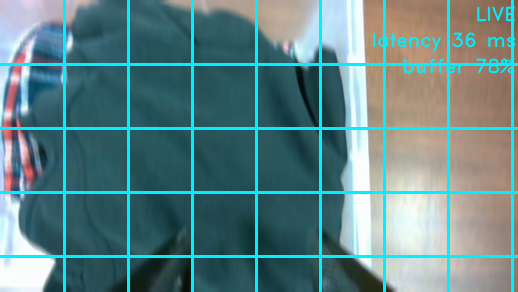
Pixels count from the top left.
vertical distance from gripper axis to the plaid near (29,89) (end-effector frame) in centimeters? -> 2.7 cm up
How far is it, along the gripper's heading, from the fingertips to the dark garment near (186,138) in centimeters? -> 11.1 cm
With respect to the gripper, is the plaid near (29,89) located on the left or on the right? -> Left
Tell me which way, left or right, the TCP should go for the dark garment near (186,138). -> Left
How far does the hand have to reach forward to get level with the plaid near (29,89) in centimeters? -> 12.7 cm
